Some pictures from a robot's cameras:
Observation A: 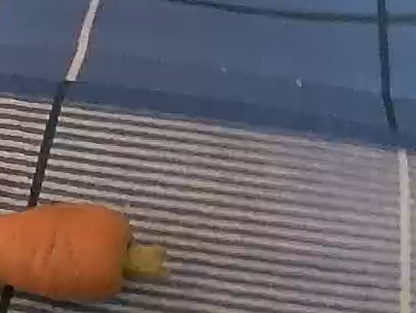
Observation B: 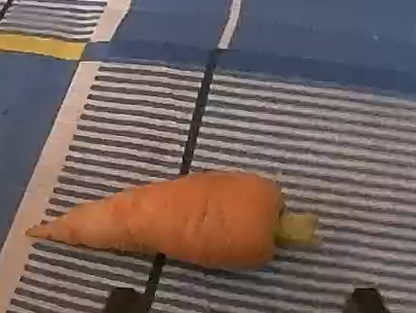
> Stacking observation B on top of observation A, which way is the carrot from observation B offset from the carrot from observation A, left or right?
Right
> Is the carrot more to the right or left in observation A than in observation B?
Left
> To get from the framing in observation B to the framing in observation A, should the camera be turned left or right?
Right
